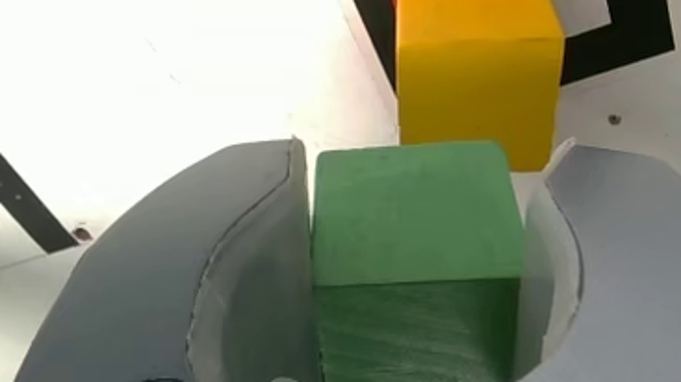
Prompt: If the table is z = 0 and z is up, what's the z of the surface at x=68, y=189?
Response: About 0.0 inches.

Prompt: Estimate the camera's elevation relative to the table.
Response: About 9.6 inches.

